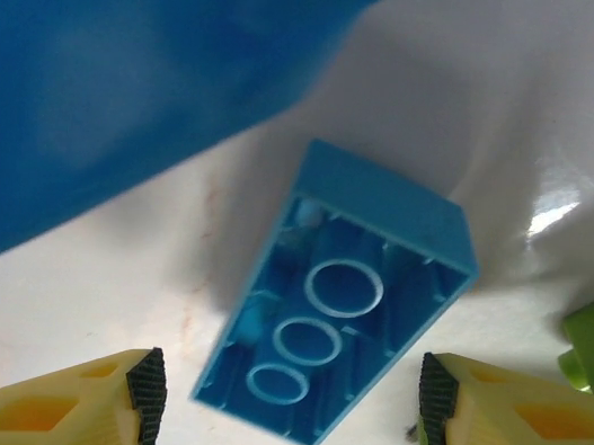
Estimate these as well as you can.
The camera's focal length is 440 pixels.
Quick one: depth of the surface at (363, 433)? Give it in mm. 137 mm from the camera.
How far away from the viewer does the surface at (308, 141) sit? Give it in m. Approximately 0.086 m.
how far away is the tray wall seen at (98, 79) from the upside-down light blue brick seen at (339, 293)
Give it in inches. Close to 2.4 in.
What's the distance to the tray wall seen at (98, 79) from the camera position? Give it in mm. Roughly 83 mm from the viewpoint.
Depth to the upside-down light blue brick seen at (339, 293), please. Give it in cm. Estimated at 8.3 cm.
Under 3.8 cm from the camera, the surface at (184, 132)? no
